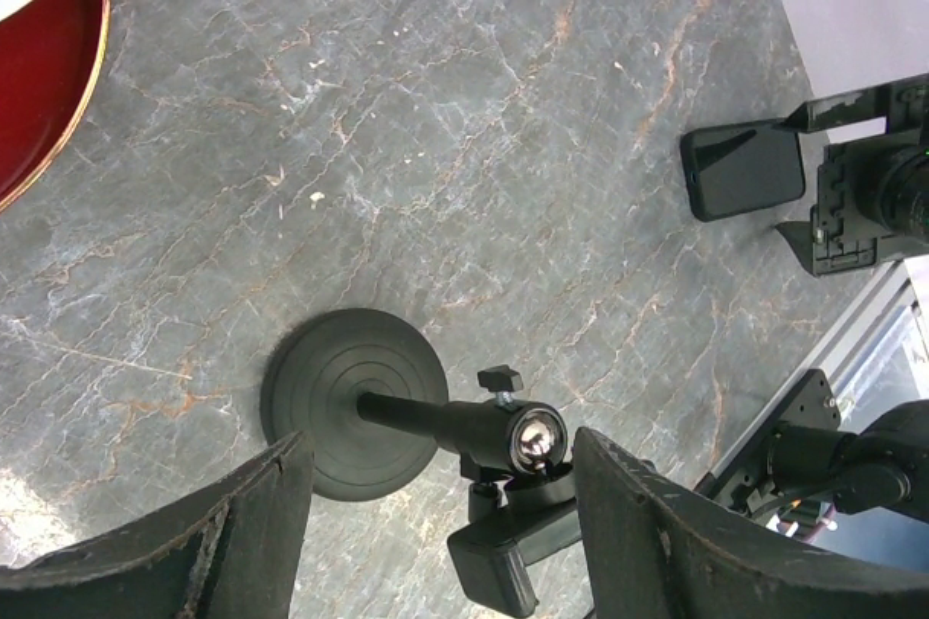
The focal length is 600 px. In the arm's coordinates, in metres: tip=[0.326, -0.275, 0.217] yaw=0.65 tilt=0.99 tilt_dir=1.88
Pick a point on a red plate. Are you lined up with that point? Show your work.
Red plate: pixel (25, 72)
Spot straight below the gripper: (280, 413)
Offset right in the image ≈ -0.117 m
Offset up in the image ≈ 0.155 m
Image right, in the arm's axes = (cos(yaw), sin(yaw)) = (cos(0.65), sin(0.65)) = (0.796, 0.605)
Image up, in the arm's axes = (-sin(yaw), cos(yaw)) = (-0.605, 0.796)
Move = offset right × image right + offset up × image up = -0.117 × (0.796, 0.605) + 0.155 × (-0.605, 0.796) = (-0.187, 0.053) m
Target = tip + move = (0.326, -0.275) + (-0.187, 0.053) = (0.139, -0.222) m
Distance to move = √((-0.187)² + 0.053²) = 0.194 m
Lined up (within 0.02 m)? 0.194 ≥ 0.02, so no
